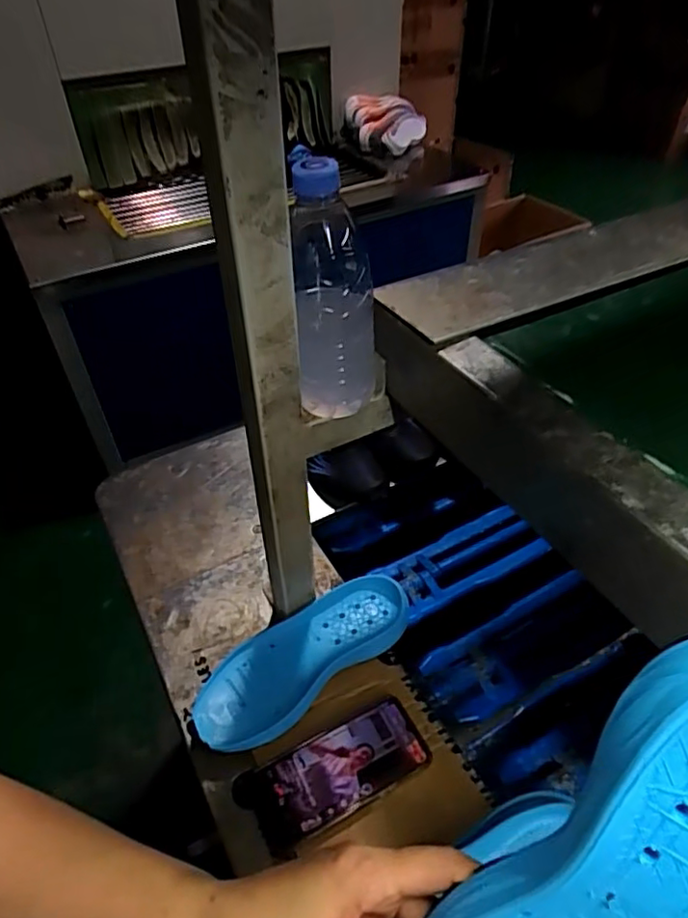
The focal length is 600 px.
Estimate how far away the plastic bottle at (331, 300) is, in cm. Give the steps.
Edges: (326, 156), (341, 418)
Physical size ≈ 20.1 cm
Size in the image = √((341 − 326)² + (418 − 156)²) = 262 px
Depth = focal length × physical size ÷ size in the image = 600 × 20.1 ÷ 262 = 46.0 cm
